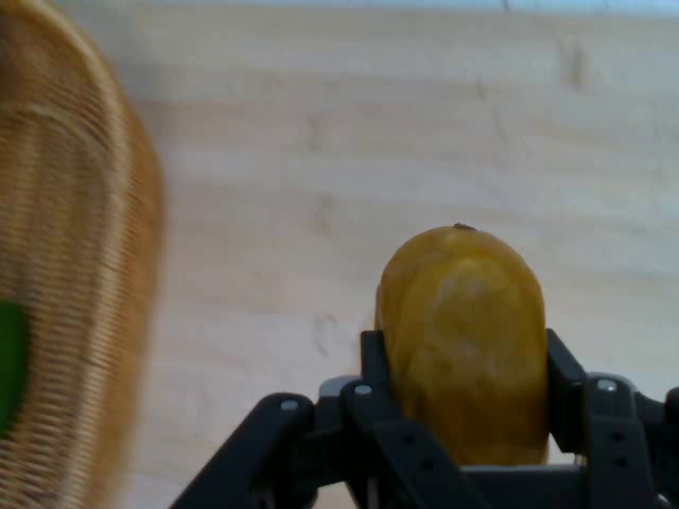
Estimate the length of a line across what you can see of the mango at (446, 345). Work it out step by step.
Real size: about 3.9 cm
Edges: (386, 346), (546, 344)
Size in pixels = sqrt((546 - 386)^2 + (346 - 344)^2) = 160 px
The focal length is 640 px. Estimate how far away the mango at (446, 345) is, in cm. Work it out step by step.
Depth = focal length * real size / size in pixels = 640 * 3.9 / 160 = 15.6 cm
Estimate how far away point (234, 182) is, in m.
0.384
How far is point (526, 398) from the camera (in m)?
0.154
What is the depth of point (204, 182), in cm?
38.8
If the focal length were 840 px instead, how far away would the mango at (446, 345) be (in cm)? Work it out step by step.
Depth = focal length * real size / size in pixels = 840 * 3.9 / 160 = 20.5 cm
